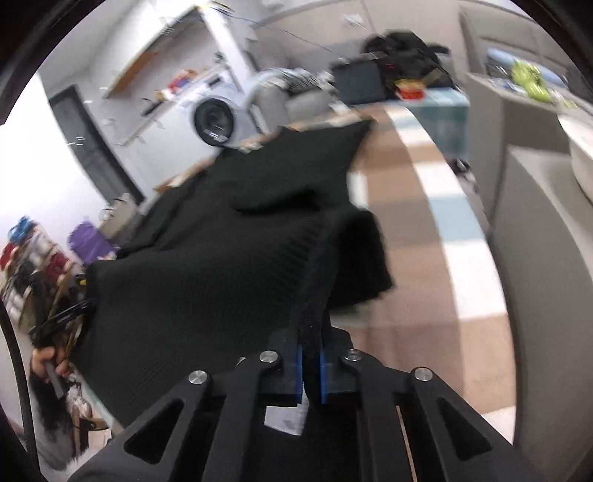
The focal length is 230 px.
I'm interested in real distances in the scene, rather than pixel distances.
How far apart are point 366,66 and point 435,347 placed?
887 mm

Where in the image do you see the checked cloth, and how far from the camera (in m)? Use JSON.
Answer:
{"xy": [418, 281], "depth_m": 0.143}

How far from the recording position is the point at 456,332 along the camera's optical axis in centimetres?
11.1

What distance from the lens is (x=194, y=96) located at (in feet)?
4.485

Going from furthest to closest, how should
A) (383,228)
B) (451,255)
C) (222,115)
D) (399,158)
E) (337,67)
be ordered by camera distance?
(222,115)
(337,67)
(399,158)
(383,228)
(451,255)

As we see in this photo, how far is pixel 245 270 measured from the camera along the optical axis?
14.0cm

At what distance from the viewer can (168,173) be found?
7.101 ft

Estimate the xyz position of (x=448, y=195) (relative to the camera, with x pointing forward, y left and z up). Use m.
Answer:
(0.183, -0.138, 0.060)

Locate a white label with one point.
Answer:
[285, 419]

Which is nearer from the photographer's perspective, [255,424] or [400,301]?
[255,424]

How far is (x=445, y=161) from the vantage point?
21.7cm

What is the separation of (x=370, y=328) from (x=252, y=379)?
9.1cm

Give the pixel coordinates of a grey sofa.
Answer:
(537,207)

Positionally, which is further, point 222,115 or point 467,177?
point 222,115

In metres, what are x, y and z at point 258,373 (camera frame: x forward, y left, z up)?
(0.069, 0.016, -0.040)

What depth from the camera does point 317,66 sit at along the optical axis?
145.4 centimetres

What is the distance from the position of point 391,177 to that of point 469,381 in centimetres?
21.2

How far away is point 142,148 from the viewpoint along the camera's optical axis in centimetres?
189.4

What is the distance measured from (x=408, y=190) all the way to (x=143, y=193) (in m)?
3.086

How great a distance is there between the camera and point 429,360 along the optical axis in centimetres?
10.8
